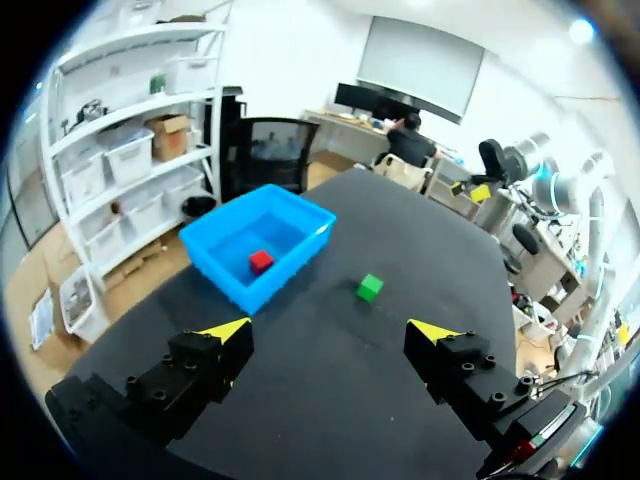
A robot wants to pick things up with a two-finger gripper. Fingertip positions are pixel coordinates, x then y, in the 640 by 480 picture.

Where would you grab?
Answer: [[355, 283], [380, 299]]

